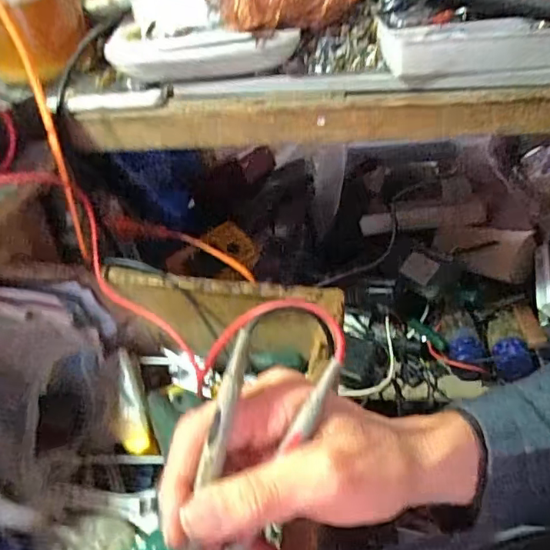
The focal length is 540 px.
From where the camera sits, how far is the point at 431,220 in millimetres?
795

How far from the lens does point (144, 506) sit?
39.2 cm

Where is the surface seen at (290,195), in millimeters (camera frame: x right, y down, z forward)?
(27, -125, 862)

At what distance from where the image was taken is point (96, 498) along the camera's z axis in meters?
0.391

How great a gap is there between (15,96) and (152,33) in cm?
12.8

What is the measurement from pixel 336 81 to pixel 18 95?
0.256 m

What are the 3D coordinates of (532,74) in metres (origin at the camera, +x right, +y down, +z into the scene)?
(0.204, -0.157, 0.421)

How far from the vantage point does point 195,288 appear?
0.439m

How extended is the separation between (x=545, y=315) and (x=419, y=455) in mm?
454

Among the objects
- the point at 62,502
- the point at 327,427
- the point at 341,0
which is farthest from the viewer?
the point at 341,0

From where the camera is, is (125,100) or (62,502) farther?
(125,100)

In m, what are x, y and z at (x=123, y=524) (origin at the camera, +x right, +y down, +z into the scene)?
(-0.106, 0.177, 0.382)

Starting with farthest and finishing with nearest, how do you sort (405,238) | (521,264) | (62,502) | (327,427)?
(405,238) > (521,264) > (62,502) > (327,427)

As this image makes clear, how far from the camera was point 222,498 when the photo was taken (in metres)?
0.226

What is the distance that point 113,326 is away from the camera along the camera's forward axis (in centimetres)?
47.7

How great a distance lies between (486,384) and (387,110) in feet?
1.346

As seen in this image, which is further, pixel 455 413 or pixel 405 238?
pixel 405 238

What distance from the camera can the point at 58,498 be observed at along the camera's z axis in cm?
38.7

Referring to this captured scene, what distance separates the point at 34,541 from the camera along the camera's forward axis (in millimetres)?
363

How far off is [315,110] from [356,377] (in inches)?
14.03

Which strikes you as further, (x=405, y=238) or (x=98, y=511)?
(x=405, y=238)

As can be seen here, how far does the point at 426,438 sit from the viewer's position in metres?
0.272
